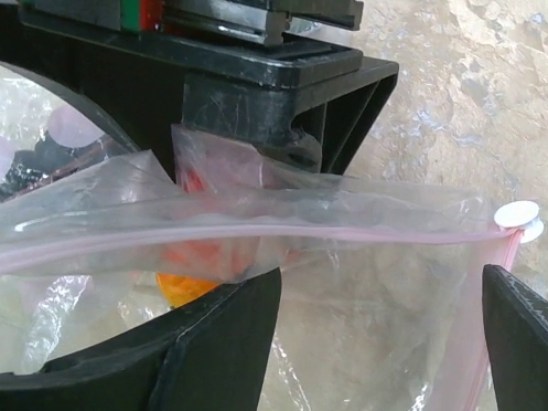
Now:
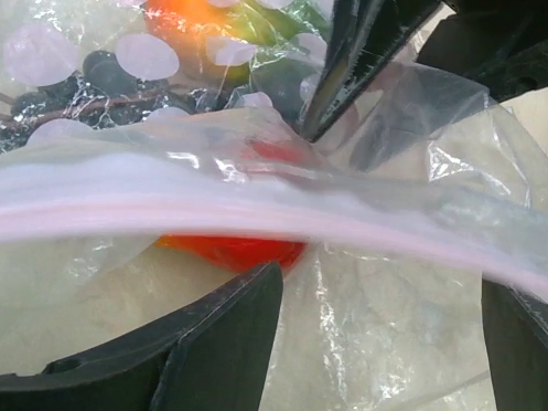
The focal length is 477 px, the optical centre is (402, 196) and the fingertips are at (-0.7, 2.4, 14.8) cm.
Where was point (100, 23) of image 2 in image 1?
[21, 108]
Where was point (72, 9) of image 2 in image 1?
out of view
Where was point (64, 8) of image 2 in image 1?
out of view
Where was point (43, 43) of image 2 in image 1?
out of view
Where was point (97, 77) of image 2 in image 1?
[44, 160]
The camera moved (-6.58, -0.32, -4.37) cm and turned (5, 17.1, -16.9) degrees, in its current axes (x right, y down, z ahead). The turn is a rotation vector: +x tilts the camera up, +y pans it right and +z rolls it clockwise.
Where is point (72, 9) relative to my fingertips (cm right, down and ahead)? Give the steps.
In image 1: out of view, so can't triangulate
Estimated depth: about 20.6 cm
Right of the camera: about -14.5 cm
Down from the camera: about -8.2 cm
Offset = (right, down, depth) - fingertips = (-14.5, -8.2, 20.6) - (-0.7, 2.4, 14.8) = (-13.8, -10.6, 5.8) cm
Would closing now pinch that exact spot? no
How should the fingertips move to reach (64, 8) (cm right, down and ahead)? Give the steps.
In image 1: out of view, so can't triangulate
Estimated depth: about 20.6 cm
Right of the camera: about -14.8 cm
Down from the camera: about -8.2 cm
Offset = (right, down, depth) - fingertips = (-14.8, -8.2, 20.6) - (-0.7, 2.4, 14.8) = (-14.1, -10.6, 5.8) cm
Would closing now pinch that exact spot? no
